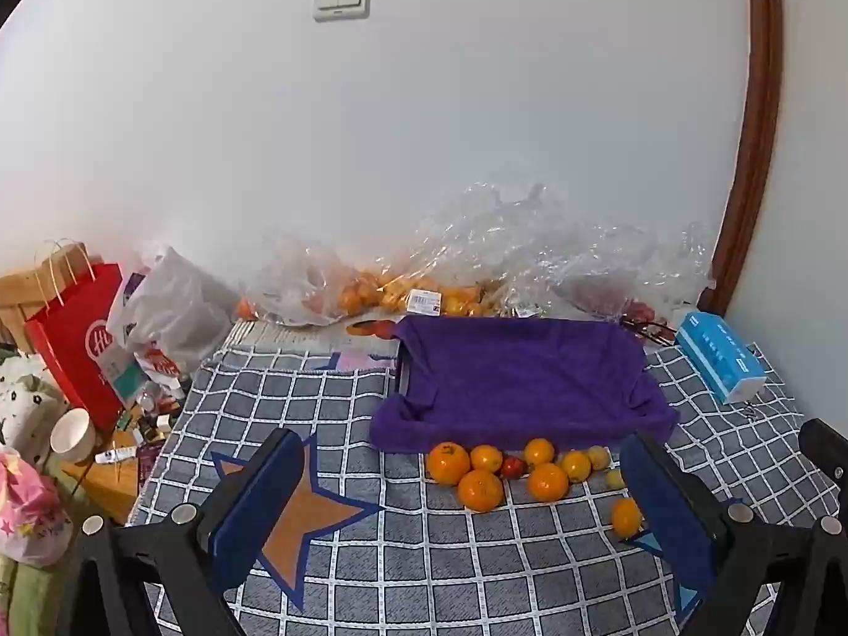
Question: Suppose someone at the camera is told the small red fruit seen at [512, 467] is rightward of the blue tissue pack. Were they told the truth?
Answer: no

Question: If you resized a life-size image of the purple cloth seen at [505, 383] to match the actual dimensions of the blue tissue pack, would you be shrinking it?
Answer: yes

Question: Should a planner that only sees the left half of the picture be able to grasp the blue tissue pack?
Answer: no

